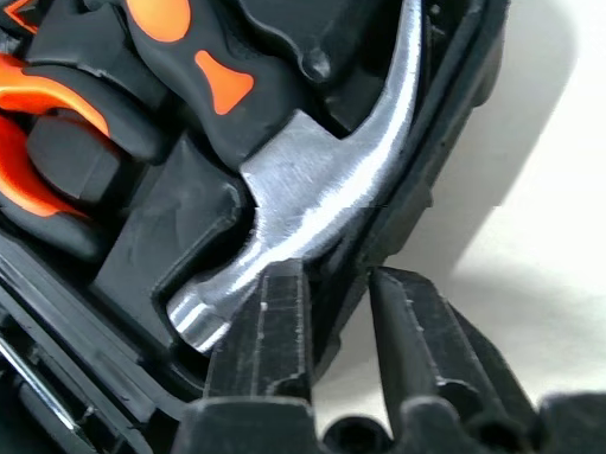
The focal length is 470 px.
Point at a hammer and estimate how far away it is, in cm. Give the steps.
Position in the image: (324, 184)
Edges: (177, 331), (419, 67)
Size in pixels = √((419 - 177)² + (331 - 67)²) = 358 px
Real size ≈ 9.0 cm
Distance = focal length · real size / size in pixels = 470 · 9.0 / 358 = 11.8 cm
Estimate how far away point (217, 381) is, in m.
0.067
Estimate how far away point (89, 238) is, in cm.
14.4
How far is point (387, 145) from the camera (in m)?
0.107
